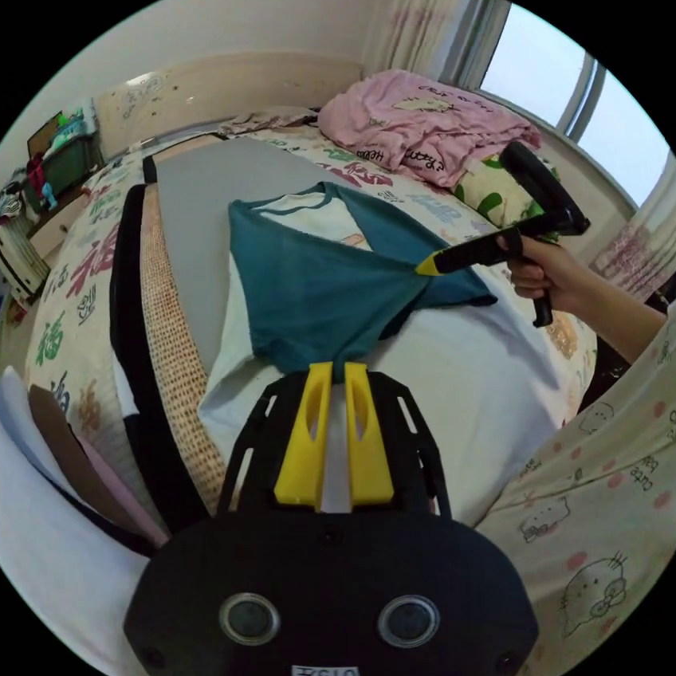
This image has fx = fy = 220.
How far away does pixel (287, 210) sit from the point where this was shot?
It's about 465 mm away.
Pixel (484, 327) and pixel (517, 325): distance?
Around 142 mm, point to point.
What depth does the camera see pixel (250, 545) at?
Estimated at 37 mm.
